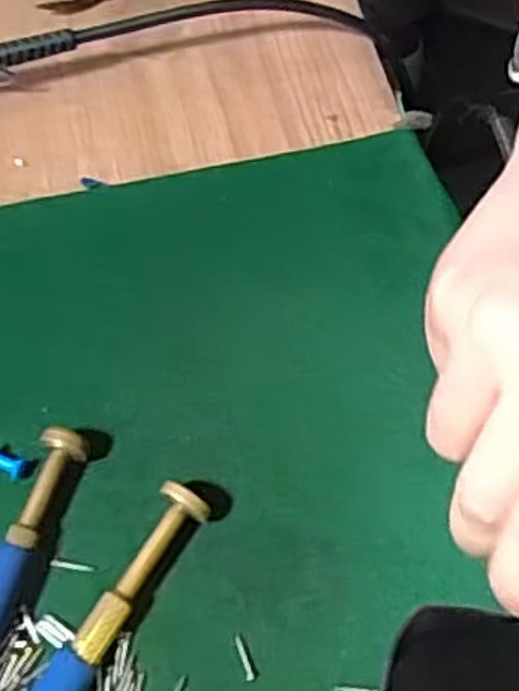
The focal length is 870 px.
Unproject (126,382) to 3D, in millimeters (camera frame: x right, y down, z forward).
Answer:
(-42, 12, 281)

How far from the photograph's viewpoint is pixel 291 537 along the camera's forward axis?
25.7 cm

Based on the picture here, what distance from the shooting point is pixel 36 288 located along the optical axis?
29.7 centimetres

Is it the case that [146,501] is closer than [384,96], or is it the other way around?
[146,501]

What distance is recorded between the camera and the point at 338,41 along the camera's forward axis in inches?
13.50

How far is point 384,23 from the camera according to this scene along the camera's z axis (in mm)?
1225

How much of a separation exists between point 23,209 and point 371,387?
140 millimetres

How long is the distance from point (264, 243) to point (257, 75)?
0.082m

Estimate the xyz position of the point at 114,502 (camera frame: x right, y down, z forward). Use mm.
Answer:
(-43, 47, 266)

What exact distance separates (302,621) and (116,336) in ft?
0.353

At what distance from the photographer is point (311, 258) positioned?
297mm

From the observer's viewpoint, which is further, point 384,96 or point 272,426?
point 384,96

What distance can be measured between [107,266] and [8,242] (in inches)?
1.43

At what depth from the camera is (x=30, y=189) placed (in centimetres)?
32.0

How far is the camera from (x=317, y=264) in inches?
11.65

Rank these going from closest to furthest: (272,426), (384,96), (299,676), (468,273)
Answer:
(468,273) < (299,676) < (272,426) < (384,96)

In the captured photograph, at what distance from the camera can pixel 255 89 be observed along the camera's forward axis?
338 mm

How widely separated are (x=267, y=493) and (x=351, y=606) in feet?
0.132

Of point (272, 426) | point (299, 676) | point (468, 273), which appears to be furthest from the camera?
point (272, 426)

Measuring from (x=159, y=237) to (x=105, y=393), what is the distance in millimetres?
60

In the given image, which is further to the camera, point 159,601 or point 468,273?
point 159,601

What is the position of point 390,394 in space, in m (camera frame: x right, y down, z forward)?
(0.042, 0.015, 0.274)

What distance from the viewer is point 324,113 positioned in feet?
1.077
